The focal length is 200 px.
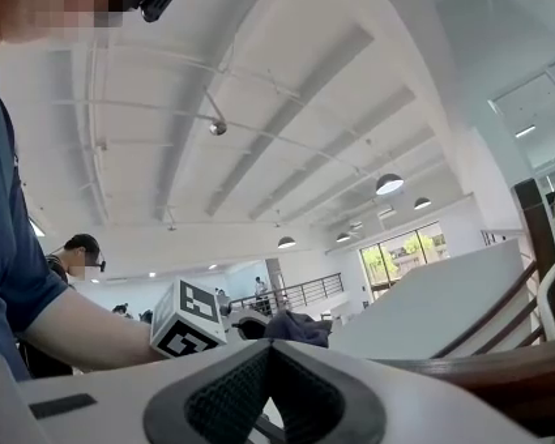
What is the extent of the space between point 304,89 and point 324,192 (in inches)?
126.29

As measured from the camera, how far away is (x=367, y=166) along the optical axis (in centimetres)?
484.1

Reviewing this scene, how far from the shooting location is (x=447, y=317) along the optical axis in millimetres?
1078

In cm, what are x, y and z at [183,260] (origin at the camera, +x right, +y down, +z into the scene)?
(-241.3, 94.9, 472.4)

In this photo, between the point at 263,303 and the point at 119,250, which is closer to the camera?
the point at 119,250

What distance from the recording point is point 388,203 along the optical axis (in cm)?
600.4

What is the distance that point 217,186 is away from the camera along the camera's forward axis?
457.0 centimetres

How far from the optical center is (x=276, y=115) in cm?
313.3

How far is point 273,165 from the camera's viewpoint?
4261 mm

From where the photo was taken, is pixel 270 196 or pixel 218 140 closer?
pixel 218 140

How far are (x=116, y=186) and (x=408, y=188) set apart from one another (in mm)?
7642

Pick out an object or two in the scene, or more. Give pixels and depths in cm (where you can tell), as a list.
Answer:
- cloth [299,327]: 25.7 cm
- handrail [539,374]

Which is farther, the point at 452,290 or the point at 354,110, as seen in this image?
the point at 354,110

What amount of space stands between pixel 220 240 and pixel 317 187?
3022 mm

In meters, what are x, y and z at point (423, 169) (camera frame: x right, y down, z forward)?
(4.044, -1.567, 4.800)

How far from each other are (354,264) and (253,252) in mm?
3403

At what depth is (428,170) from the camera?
4.733 m

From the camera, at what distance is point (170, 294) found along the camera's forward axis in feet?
0.667
